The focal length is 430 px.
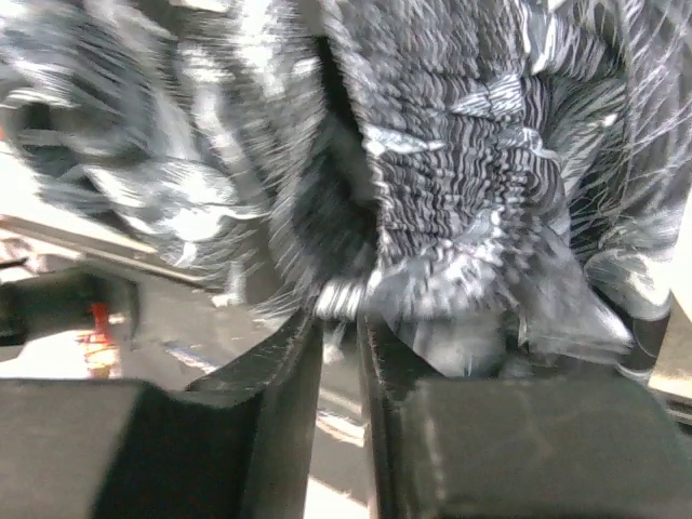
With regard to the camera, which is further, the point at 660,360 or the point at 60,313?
the point at 60,313

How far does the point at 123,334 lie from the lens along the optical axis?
438mm

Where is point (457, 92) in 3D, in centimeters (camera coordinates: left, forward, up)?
(-2.9, 11.9, 4.6)

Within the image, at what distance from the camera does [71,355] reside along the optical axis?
0.531 metres

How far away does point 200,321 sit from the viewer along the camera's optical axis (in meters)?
0.367

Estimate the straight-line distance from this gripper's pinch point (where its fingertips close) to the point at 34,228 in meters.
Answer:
0.590

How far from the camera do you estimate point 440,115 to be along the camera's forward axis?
0.118 metres

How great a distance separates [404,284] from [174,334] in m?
0.327

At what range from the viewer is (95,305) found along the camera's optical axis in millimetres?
445

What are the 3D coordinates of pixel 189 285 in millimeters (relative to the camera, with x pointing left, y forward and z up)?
(145, 371, -25)

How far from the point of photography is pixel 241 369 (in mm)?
88

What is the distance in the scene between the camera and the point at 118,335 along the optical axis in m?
0.445

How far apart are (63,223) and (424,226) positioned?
52.9 cm

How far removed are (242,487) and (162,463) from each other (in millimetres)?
27

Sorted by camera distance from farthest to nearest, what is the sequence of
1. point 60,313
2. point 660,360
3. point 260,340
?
point 60,313 → point 660,360 → point 260,340

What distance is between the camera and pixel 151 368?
1.389 ft

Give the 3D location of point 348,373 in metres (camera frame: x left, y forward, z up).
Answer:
(0.004, 0.279, -0.076)

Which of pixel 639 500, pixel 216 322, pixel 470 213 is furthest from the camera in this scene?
pixel 216 322

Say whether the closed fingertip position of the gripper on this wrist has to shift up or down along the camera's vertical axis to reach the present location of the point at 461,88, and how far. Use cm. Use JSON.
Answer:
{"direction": "up", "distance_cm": 6.6}

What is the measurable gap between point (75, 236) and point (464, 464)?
564 mm

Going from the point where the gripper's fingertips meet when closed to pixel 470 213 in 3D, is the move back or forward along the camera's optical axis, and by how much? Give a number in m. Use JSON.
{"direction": "back", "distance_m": 0.021}

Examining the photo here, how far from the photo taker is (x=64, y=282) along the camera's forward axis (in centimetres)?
42.5

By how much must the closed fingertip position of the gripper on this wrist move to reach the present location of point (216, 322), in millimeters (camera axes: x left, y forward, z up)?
(110, 206, -36)

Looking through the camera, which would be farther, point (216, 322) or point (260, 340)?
point (216, 322)

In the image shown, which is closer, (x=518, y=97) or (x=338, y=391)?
(x=518, y=97)

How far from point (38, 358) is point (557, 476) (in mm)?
746
